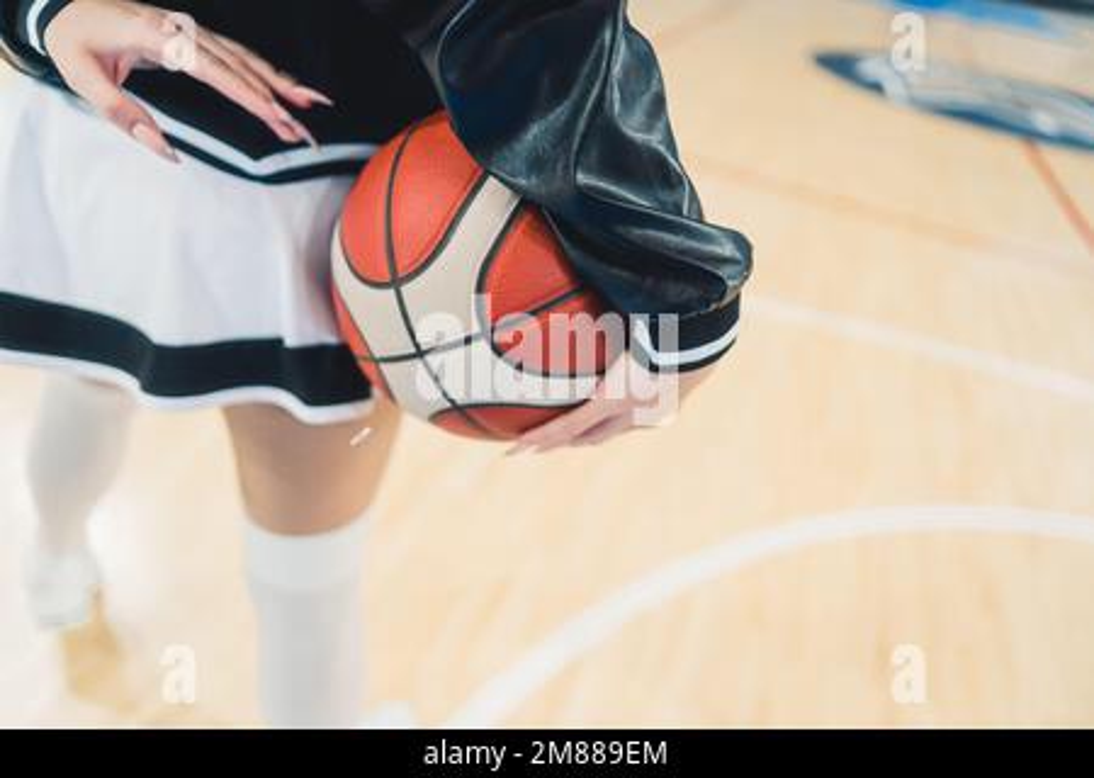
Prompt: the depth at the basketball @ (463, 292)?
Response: 997 millimeters.

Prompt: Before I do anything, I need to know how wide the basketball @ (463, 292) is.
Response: 236 millimeters.

